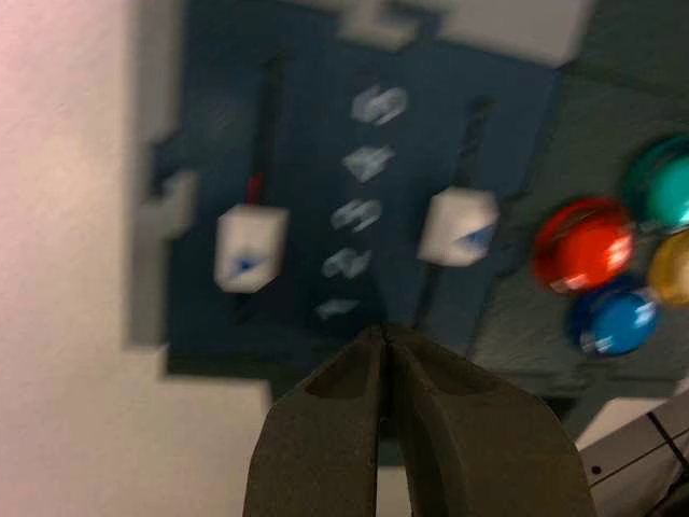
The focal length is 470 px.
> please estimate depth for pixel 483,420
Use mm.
78
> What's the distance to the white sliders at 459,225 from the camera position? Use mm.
141
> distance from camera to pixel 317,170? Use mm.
130
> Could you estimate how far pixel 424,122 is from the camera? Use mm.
129
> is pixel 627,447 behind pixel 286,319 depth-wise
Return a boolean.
true
